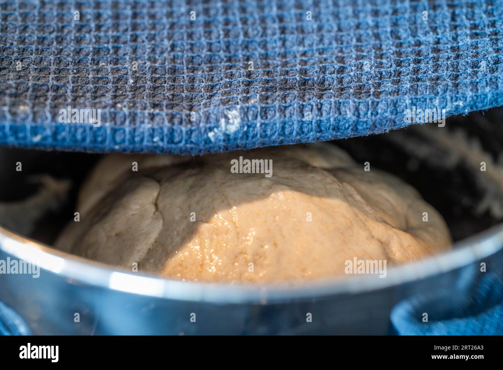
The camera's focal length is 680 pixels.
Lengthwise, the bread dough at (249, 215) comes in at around 6.3 inches.
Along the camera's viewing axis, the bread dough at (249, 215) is 11.1 inches out.
